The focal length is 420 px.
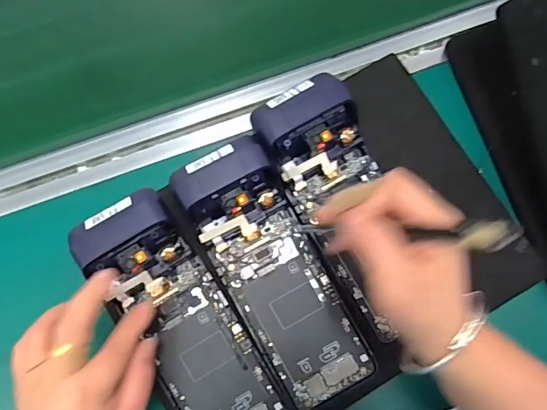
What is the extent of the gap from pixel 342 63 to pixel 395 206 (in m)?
0.230

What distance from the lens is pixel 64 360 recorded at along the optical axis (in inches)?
10.05

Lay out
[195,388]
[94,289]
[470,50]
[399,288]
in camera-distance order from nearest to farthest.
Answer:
[399,288]
[94,289]
[195,388]
[470,50]

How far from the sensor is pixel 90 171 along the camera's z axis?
408 millimetres

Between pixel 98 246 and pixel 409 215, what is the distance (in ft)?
0.751

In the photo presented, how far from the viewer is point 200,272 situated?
0.352 m

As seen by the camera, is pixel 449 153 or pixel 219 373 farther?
pixel 449 153

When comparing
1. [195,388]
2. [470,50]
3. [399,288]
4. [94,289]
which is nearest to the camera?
[399,288]

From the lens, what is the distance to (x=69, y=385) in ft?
0.818

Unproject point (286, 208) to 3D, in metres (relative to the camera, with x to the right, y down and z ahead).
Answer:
(0.011, 0.005, 0.367)

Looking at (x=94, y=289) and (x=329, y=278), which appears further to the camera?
(x=329, y=278)

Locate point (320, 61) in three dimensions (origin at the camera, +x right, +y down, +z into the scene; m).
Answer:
(0.047, -0.139, 0.440)

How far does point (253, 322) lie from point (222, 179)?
12.0 cm

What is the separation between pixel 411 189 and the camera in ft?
0.828

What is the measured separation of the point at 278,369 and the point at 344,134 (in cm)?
20.3

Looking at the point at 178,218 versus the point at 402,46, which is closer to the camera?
the point at 178,218

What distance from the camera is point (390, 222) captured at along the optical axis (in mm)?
248

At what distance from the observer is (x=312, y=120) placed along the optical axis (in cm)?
34.9

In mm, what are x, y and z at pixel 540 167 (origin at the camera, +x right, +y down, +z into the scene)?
(223, -29, 358)

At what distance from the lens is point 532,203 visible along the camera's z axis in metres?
0.367

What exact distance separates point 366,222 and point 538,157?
0.203m

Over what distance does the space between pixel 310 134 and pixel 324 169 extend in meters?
0.031

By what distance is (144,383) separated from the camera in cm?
28.7
